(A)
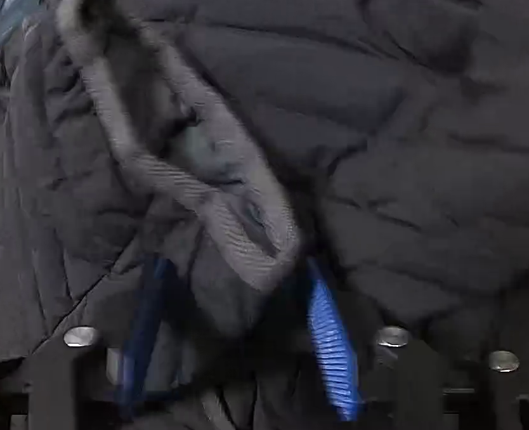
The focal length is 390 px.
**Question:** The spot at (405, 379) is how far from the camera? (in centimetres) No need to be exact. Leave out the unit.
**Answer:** 7

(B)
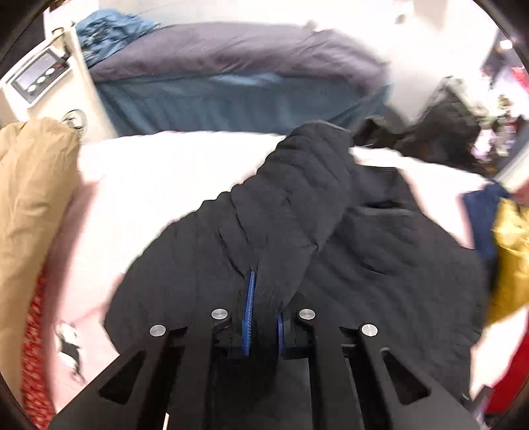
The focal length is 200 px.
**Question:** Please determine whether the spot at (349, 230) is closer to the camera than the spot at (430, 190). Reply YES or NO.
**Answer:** YES

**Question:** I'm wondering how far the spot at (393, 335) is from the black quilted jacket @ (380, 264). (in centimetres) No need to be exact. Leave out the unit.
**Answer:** 8

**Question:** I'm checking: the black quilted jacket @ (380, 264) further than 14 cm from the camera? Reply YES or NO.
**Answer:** YES

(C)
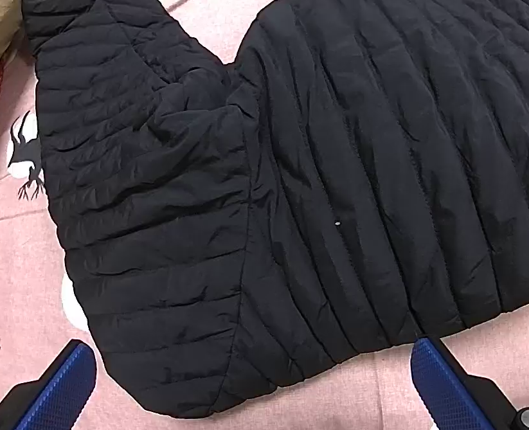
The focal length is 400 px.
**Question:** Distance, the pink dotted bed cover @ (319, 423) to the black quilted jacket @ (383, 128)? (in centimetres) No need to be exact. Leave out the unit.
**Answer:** 20

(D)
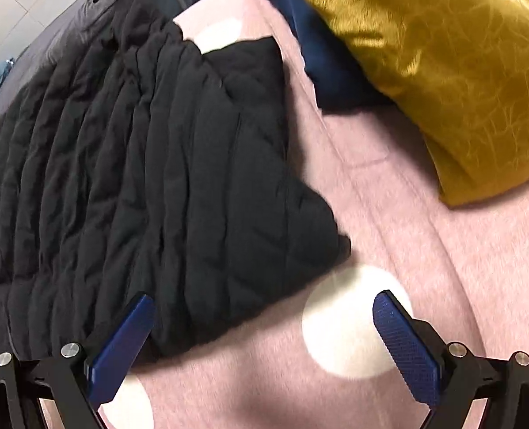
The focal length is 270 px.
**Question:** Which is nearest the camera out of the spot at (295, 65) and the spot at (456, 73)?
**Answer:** spot at (456, 73)

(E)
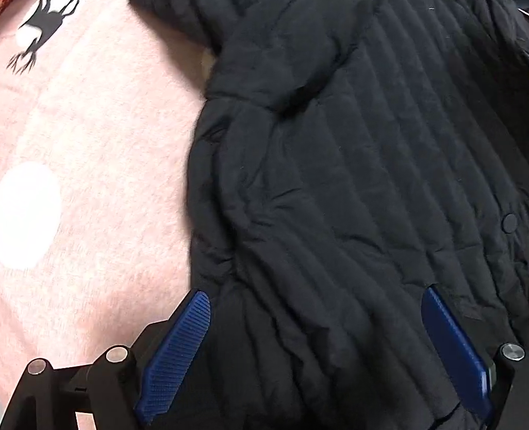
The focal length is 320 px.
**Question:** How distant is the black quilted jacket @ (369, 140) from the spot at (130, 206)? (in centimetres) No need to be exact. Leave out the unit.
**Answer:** 15

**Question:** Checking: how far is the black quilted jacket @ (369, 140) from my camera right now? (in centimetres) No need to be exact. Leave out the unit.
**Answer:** 18

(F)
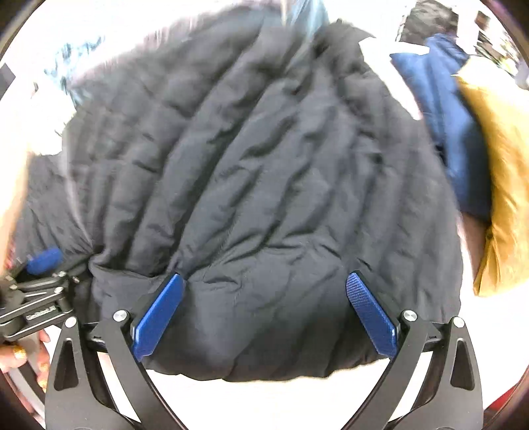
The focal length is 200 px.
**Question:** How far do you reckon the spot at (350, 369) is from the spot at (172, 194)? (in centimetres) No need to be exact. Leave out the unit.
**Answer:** 18

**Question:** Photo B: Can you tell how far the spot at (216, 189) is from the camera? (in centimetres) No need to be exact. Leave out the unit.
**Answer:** 26

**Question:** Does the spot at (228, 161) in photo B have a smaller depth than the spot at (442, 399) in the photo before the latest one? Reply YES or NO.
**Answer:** NO

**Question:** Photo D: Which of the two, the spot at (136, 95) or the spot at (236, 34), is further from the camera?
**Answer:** spot at (236, 34)

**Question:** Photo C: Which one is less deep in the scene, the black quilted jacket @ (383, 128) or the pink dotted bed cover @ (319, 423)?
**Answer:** black quilted jacket

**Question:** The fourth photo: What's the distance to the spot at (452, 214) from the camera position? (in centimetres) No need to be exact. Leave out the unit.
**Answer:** 14

